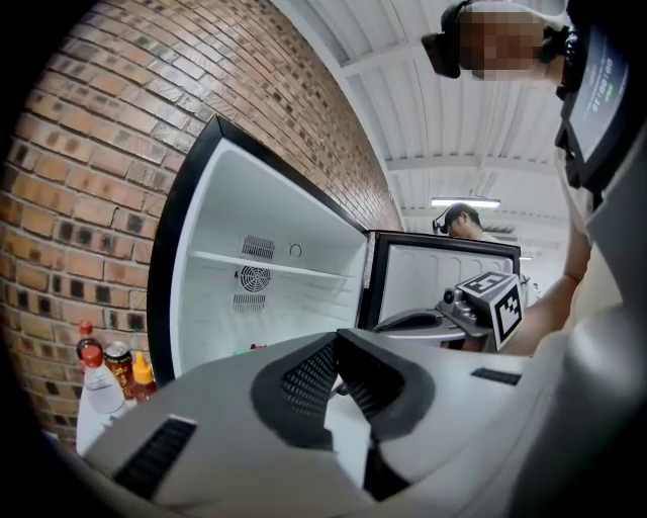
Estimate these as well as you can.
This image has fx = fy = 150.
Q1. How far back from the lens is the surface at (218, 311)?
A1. 11.4 inches.

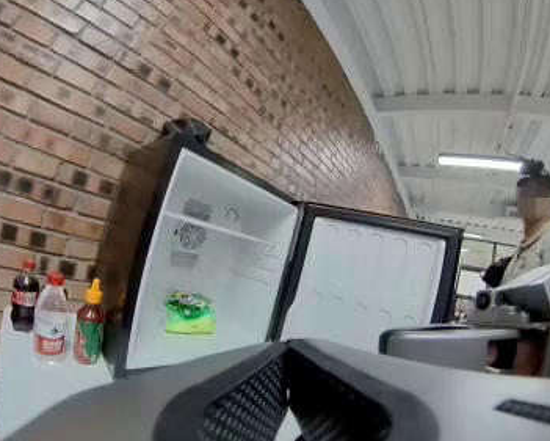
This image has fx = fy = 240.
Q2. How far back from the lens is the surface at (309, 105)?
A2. 53.9 inches.

